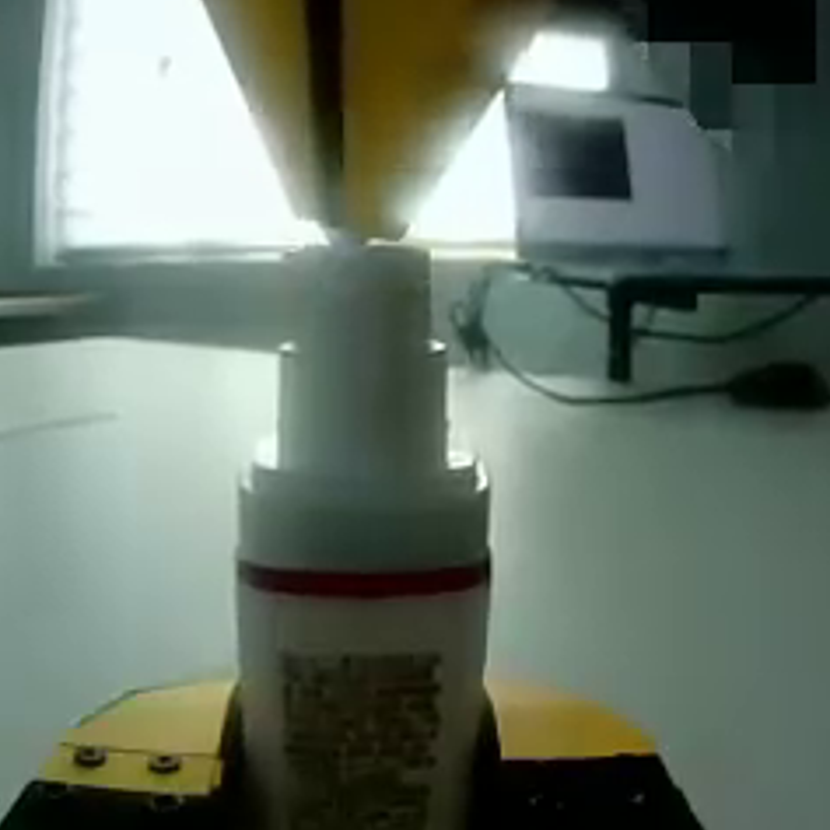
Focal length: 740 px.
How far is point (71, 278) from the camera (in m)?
2.248
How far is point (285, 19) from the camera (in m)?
0.072
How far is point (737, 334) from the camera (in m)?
0.769
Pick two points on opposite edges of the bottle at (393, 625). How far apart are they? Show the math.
Actual size ≈ 2.7 cm
Edge pixels: (239, 625), (485, 625)
Size in the image = 485 - 239 = 246 px
